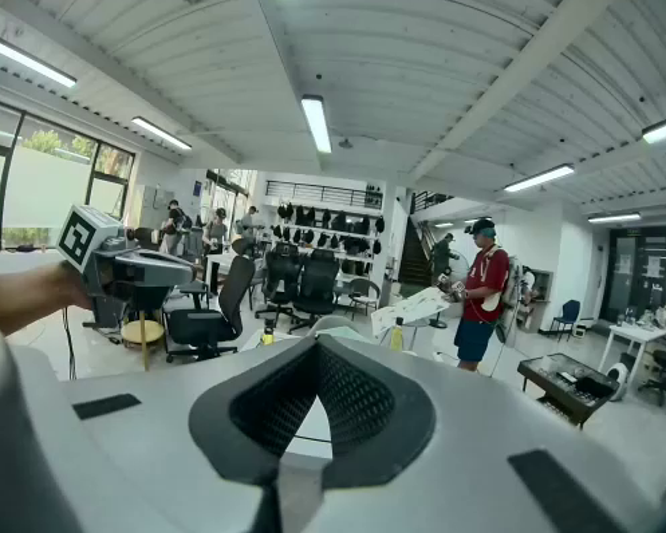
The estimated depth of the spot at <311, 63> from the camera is 1.3 m.
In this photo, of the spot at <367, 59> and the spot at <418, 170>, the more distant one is the spot at <418, 170>.
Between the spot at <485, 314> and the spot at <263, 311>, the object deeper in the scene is the spot at <263, 311>.
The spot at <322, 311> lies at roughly 2.5 m from the camera.
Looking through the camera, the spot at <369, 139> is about 2.7 m away.
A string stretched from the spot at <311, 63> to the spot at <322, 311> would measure 2.7 m.
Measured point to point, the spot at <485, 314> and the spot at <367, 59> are 2.5 m apart.
